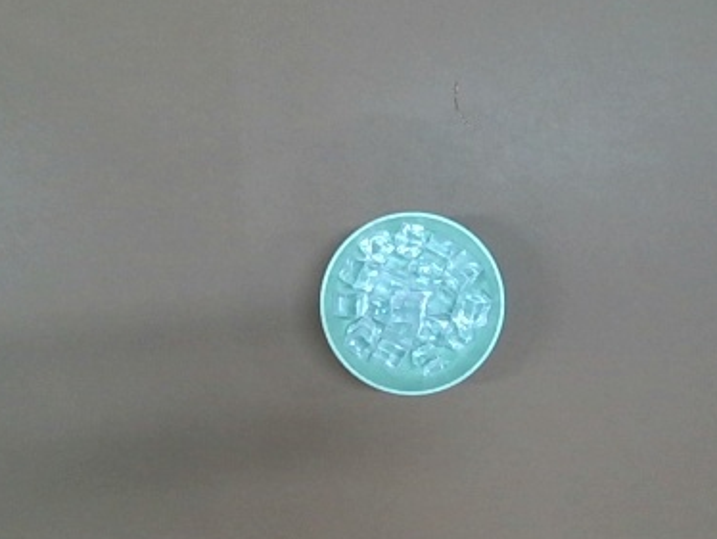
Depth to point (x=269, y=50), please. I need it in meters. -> About 0.585 m.
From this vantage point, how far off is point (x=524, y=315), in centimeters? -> I'd say 58.9 cm.
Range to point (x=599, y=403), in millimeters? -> It's roughly 590 mm from the lens.
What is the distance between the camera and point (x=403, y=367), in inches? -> Roughly 22.2 in from the viewpoint.
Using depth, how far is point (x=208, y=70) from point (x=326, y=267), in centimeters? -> Close to 17.7 cm.
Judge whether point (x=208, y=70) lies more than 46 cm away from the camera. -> yes
